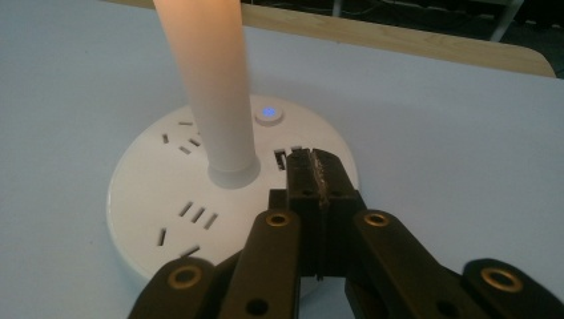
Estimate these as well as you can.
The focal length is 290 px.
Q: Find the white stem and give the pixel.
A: [209, 80]
